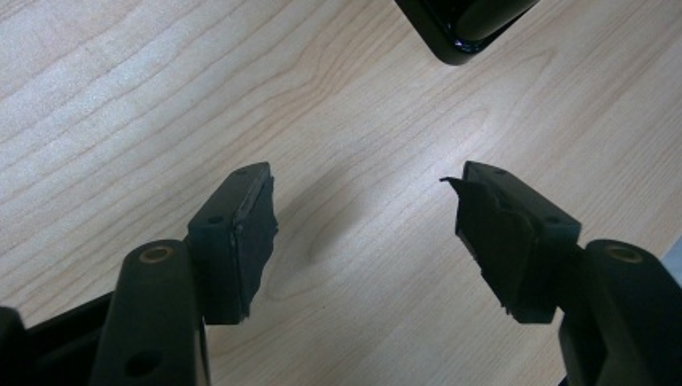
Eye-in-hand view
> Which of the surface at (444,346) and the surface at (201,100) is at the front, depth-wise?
the surface at (201,100)
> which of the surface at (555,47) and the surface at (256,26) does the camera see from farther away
the surface at (555,47)
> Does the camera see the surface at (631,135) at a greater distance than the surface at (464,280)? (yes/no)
yes
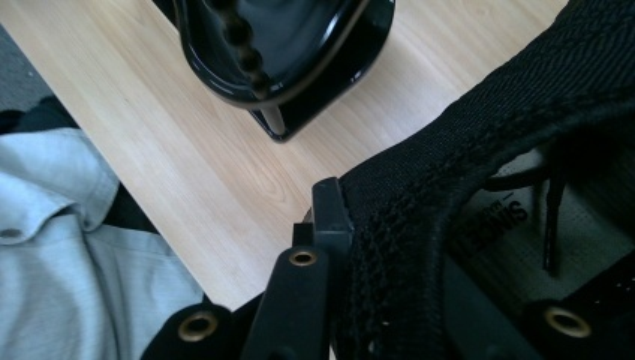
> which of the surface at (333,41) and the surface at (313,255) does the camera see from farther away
the surface at (333,41)
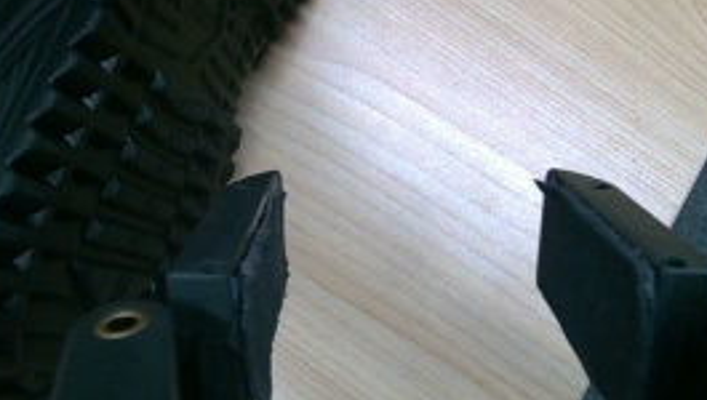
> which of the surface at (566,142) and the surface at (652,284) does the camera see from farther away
the surface at (566,142)
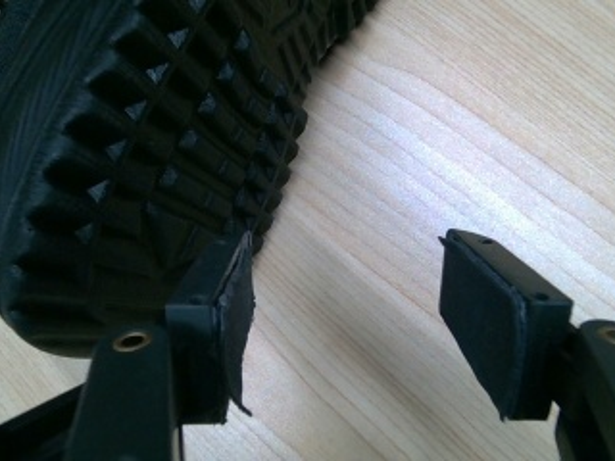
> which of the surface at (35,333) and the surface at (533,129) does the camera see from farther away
the surface at (533,129)
